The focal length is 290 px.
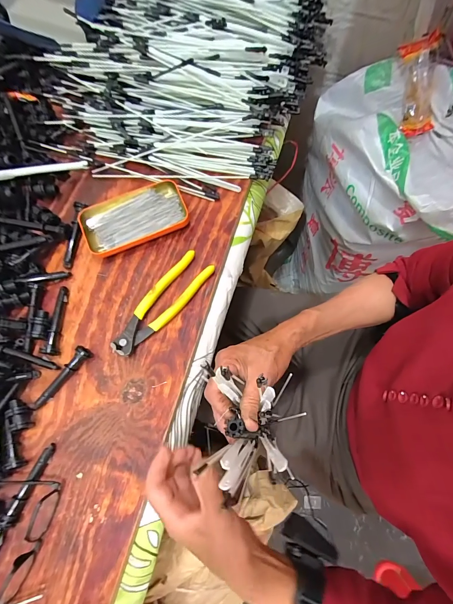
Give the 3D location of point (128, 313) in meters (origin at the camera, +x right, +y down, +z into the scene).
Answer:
(-0.127, 0.024, 0.415)

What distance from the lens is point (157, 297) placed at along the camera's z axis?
0.412 metres

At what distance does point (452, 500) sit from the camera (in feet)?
0.546

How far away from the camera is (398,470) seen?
0.235m

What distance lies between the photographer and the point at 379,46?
699 mm

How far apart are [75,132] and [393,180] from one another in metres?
0.531

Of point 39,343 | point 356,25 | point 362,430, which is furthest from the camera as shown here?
point 356,25

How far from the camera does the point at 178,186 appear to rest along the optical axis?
47.5 centimetres

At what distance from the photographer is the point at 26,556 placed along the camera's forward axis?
0.307 m

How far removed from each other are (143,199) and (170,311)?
0.179 metres

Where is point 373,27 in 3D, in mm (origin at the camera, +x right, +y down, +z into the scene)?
(322, -561, 667)

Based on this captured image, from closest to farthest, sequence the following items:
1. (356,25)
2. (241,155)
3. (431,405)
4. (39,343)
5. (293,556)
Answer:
(431,405)
(293,556)
(39,343)
(241,155)
(356,25)

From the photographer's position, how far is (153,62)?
1.555ft

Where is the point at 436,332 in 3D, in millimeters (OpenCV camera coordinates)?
(203, 31, 246)

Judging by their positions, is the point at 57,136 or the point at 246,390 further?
the point at 57,136

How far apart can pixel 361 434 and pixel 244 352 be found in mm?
211

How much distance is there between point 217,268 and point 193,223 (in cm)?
8.3

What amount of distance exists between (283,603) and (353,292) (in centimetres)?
36.0

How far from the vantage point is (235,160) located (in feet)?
1.552

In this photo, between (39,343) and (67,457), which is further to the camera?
(39,343)

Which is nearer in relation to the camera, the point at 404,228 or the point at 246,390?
the point at 246,390

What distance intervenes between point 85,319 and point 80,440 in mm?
158

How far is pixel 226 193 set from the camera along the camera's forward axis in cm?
47.0
